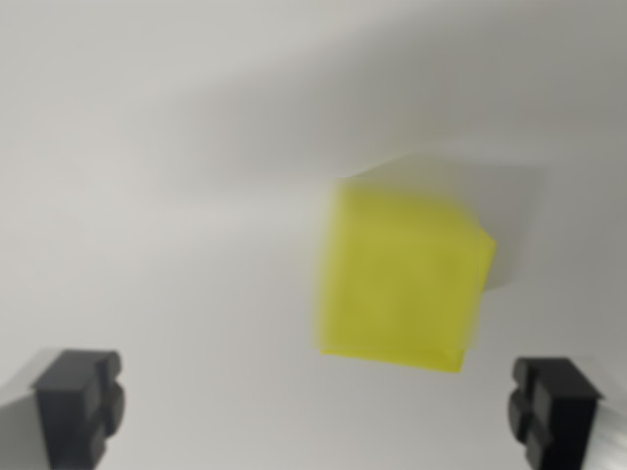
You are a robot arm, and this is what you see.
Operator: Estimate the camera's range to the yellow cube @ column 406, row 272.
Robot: I'd say 17.8 cm.
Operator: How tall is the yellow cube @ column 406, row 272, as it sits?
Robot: Its top is 5.6 cm up.
